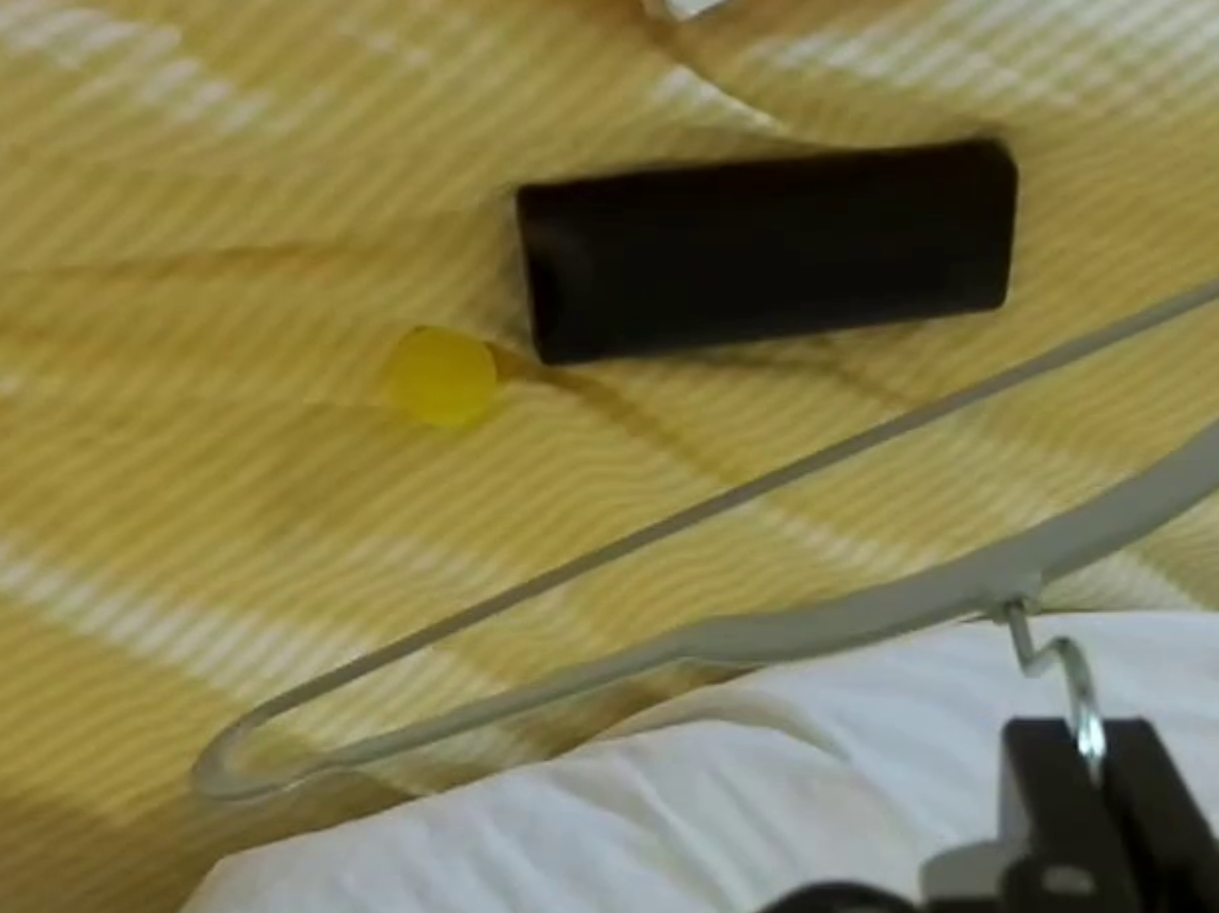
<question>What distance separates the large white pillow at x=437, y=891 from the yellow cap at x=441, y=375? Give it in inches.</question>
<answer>6.3</answer>
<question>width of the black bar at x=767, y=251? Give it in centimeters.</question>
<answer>5.9</answer>
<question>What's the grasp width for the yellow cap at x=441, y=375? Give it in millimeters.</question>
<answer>34</answer>
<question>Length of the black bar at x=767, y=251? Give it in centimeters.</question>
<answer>15.6</answer>
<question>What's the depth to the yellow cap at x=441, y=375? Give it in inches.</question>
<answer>18.1</answer>
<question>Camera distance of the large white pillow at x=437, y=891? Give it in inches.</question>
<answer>17.9</answer>
